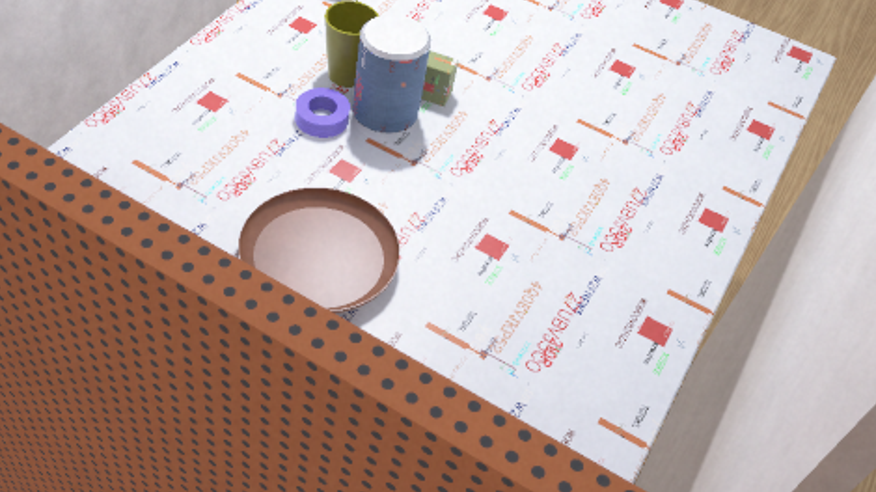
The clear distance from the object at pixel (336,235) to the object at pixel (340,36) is 17.4 cm.
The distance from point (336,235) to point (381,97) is 16.5 cm.
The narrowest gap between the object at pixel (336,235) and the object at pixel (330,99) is 9.0 cm.
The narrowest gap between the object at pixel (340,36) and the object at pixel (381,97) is 0.7 cm.
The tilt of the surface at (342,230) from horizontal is 0°.
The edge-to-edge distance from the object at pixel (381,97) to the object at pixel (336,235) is 11.0 cm.
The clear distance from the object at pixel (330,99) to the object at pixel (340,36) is 2.8 cm.
